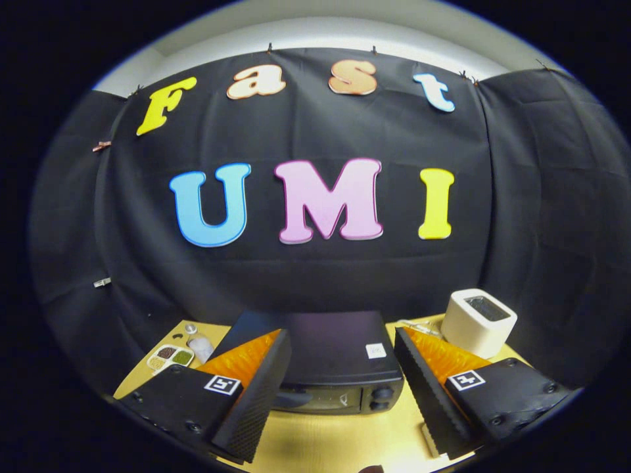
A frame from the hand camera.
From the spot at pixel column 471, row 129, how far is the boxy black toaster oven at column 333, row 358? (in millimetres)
Estimated: 1172 millimetres.
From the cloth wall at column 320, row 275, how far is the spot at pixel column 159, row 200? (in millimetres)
Estimated: 749 millimetres.
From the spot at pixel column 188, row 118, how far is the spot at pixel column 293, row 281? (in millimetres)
Estimated: 899 millimetres.
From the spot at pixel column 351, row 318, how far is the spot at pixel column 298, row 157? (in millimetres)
Estimated: 612 millimetres.
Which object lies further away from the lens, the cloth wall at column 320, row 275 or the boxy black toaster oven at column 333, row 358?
The cloth wall sits farther back.
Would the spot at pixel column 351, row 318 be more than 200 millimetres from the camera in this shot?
Yep.
